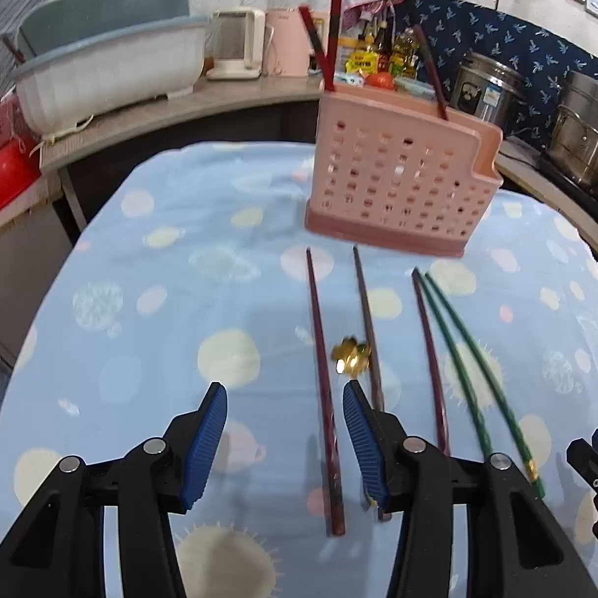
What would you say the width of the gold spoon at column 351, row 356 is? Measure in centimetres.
In reality, the gold spoon at column 351, row 356 is 3.0 centimetres wide.

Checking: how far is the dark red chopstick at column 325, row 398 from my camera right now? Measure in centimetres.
Looking through the camera, the dark red chopstick at column 325, row 398 is about 19.9 centimetres away.

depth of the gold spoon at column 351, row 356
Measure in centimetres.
From the lens, the gold spoon at column 351, row 356 is about 21.2 centimetres away.

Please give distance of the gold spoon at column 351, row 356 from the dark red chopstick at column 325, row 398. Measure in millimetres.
A straight line from the gold spoon at column 351, row 356 to the dark red chopstick at column 325, row 398 would be 36 millimetres long.

